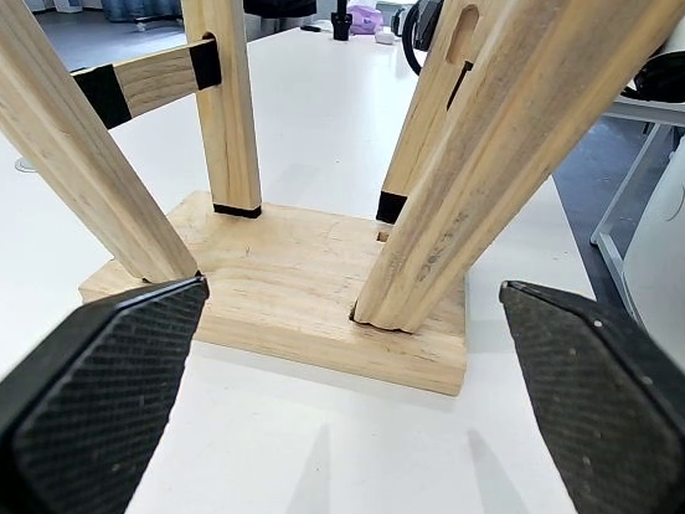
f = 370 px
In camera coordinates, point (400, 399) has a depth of 208 millimeters.
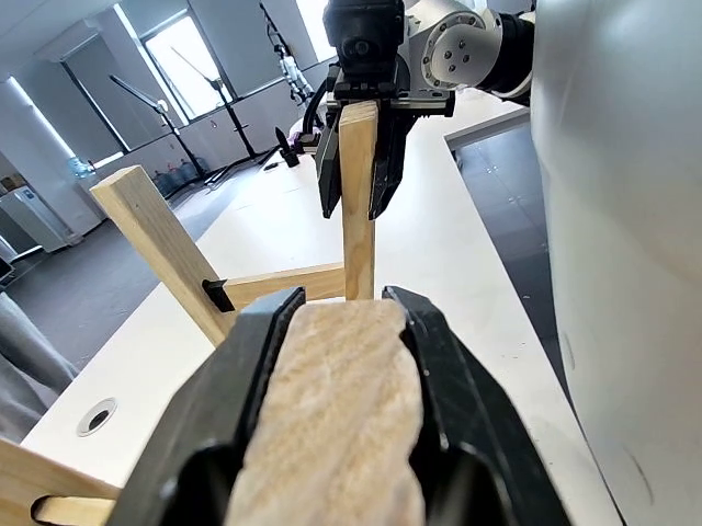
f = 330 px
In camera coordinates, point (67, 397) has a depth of 466 millimeters.
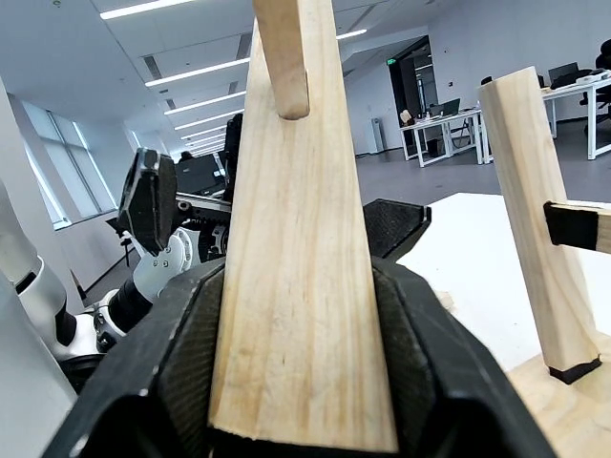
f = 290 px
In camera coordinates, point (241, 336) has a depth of 72 millimeters.
